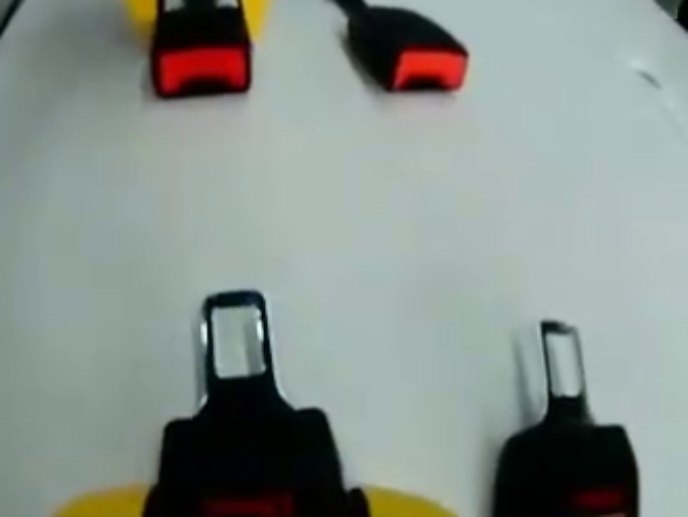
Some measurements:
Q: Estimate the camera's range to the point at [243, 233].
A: 6.8 inches
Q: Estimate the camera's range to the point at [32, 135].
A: 7.3 inches
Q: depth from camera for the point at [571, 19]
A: 16.1 inches
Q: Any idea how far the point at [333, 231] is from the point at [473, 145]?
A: 4.0 inches
